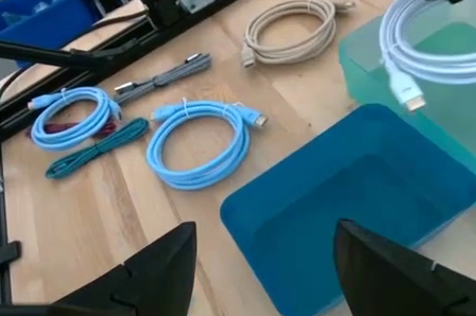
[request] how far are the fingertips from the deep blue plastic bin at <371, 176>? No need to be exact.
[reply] Approx. 286 mm
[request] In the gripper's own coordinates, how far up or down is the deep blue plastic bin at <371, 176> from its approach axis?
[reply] Down: 72 mm
